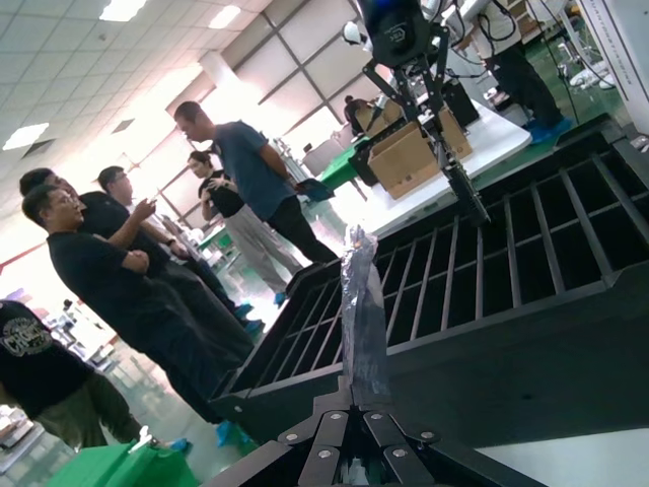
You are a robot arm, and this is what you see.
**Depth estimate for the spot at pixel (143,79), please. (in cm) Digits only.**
560

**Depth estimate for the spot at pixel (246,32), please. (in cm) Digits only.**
629

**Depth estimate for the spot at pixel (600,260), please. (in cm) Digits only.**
34

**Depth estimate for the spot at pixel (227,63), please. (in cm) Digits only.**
653

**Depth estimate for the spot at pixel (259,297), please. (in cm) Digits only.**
396

